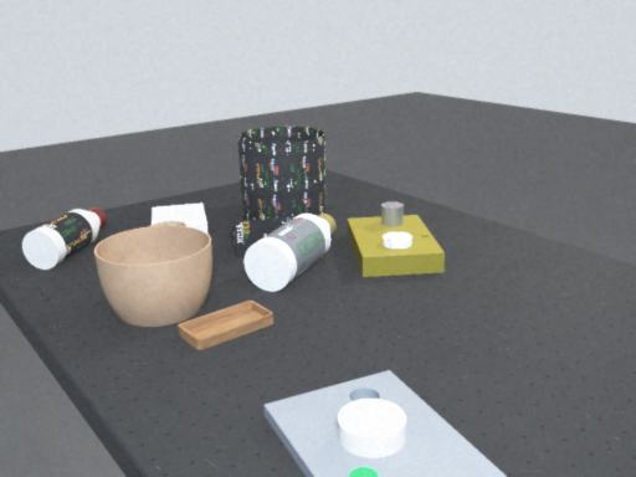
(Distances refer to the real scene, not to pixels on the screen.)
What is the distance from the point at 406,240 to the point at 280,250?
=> ~6.2 in
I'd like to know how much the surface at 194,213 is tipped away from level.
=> ~0°
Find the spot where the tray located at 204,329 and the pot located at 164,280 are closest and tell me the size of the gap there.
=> ~0.6 in
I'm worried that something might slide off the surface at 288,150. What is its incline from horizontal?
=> ~90°
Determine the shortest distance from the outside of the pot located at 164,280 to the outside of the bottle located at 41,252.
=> ~4.9 in
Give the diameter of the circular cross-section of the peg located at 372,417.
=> ~1.9 in
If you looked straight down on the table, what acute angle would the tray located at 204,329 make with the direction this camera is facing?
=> ~52°
